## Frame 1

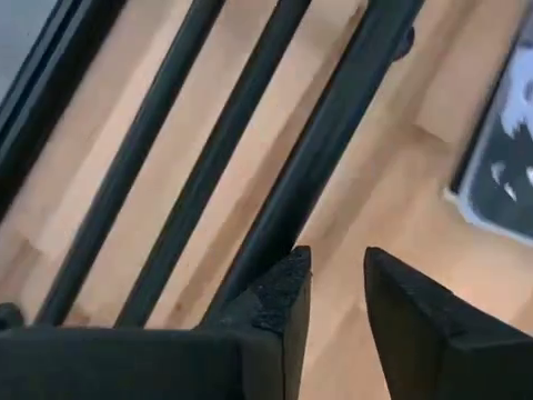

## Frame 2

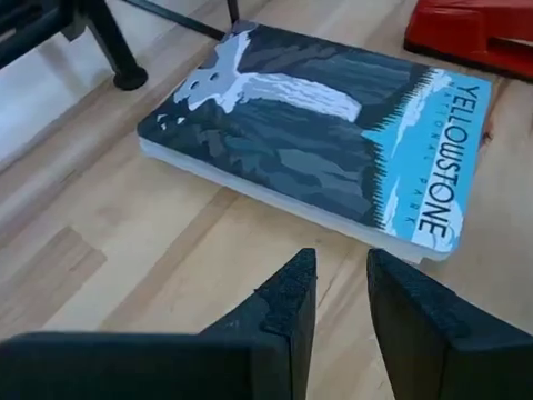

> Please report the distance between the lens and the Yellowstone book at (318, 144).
23.6 cm
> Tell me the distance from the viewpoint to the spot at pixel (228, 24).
35.4 cm
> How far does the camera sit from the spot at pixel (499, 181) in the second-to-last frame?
14.3 cm
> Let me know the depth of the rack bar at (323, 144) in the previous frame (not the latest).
10.3 cm
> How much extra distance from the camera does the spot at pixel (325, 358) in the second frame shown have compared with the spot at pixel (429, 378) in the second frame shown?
13.4 cm
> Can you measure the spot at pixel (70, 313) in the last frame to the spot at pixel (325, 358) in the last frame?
15.3 cm
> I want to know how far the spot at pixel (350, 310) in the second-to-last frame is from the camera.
18.9 cm
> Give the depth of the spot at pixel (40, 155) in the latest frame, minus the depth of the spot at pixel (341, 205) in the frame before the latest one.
9.5 cm
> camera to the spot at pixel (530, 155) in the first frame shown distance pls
14.1 cm
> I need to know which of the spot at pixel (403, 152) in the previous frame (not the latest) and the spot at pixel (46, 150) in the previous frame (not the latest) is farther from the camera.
the spot at pixel (46, 150) in the previous frame (not the latest)
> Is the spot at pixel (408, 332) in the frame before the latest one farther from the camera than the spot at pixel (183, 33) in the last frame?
no
